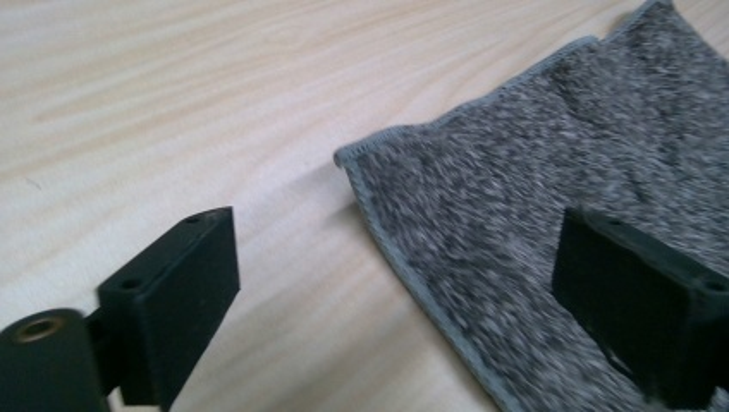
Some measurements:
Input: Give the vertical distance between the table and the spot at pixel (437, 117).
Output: 0.0 in
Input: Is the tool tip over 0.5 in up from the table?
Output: Yes
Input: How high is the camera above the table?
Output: 4.9 in
